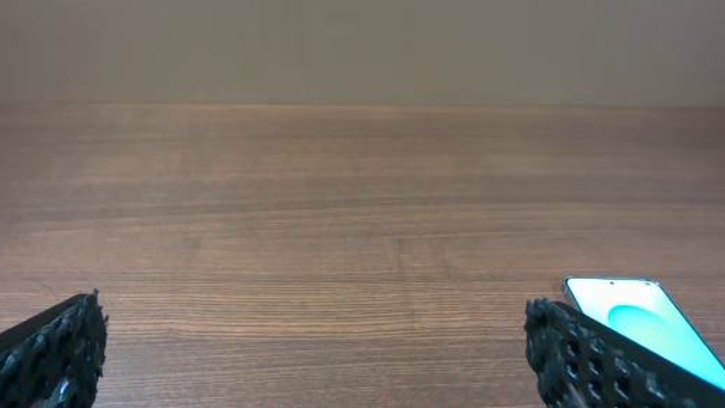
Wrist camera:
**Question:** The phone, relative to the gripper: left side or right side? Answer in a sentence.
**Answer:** That's right.

